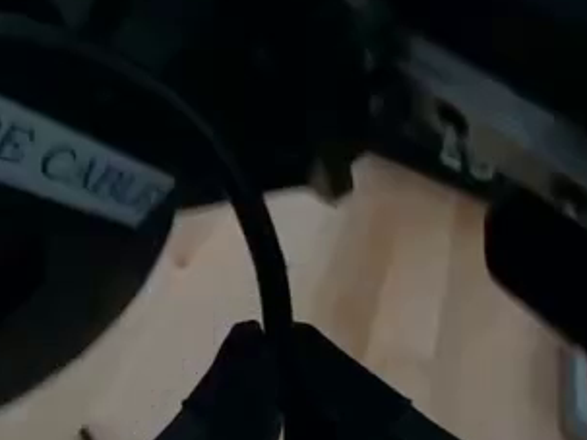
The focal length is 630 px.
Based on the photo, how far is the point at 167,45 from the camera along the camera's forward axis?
0.101 m

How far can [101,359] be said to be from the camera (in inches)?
13.17

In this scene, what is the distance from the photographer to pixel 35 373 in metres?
0.101

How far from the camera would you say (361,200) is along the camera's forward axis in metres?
0.529

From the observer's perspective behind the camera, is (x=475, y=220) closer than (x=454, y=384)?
No

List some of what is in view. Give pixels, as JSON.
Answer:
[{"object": "cord", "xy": [266, 262]}]

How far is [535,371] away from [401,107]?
375mm

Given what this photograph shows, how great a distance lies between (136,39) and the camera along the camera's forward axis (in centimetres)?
10.2

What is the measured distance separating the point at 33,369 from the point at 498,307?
0.428 meters

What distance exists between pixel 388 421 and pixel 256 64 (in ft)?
0.208

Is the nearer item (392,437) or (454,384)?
(392,437)

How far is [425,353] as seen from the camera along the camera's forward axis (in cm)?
41.9

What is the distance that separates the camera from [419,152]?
58.8cm

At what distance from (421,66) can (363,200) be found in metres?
0.427

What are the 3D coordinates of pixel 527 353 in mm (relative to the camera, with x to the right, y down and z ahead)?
(159, 93, 451)

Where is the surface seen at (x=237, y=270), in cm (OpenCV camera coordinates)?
(-3.9, 3.4, 42.1)

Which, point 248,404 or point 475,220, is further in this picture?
point 475,220

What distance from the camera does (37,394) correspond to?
0.306m
